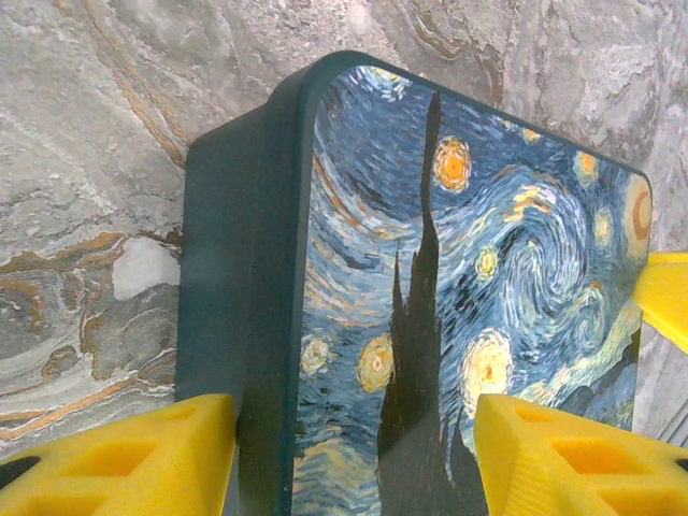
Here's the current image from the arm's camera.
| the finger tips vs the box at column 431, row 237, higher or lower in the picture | lower |
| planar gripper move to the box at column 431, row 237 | 0.7 inches right, then 1.4 inches up |
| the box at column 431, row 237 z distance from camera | 3.7 inches |
